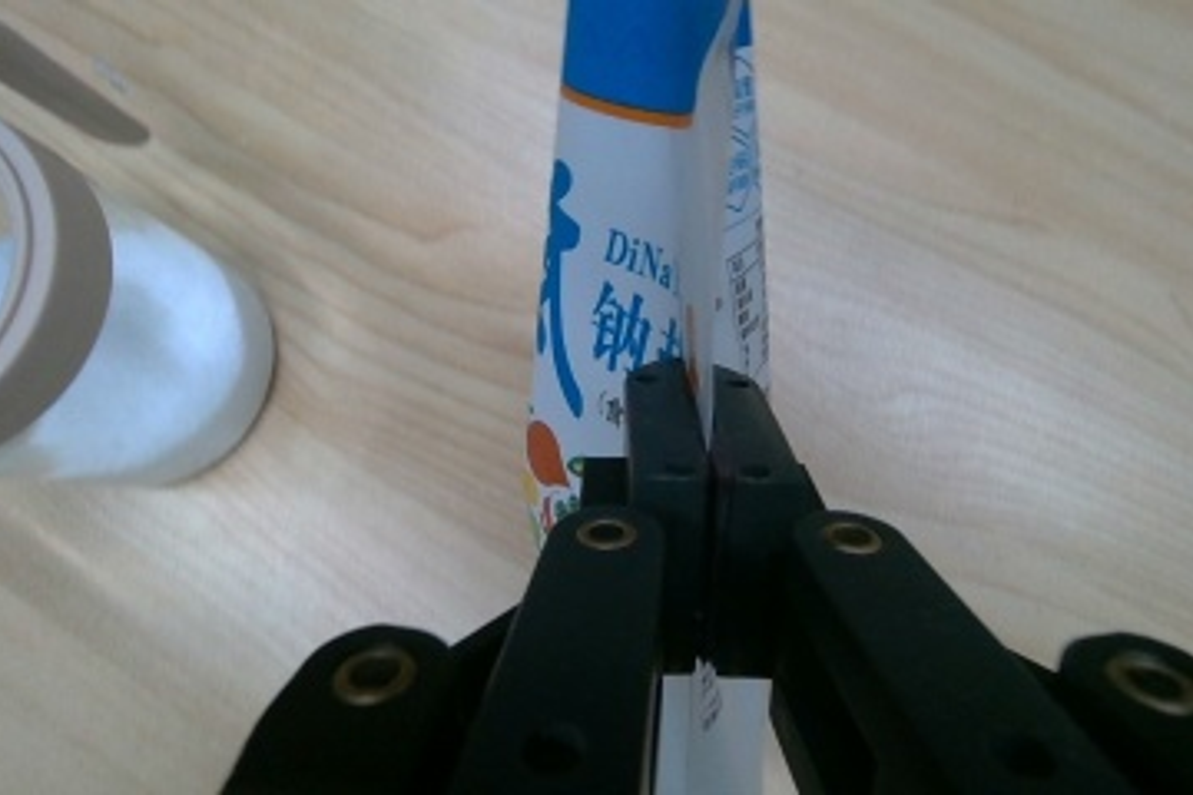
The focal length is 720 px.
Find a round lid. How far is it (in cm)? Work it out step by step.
Pixel: (4, 385)
Edges: (18, 134), (18, 432)
Span in the image = 432 - 134 = 298 px
Real span ≈ 6.2 cm
Distance = focal length × real span / span in the image = 720 × 6.2 / 298 = 15.0 cm
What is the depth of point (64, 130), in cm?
24.9
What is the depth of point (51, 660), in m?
0.219
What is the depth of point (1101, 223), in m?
0.231
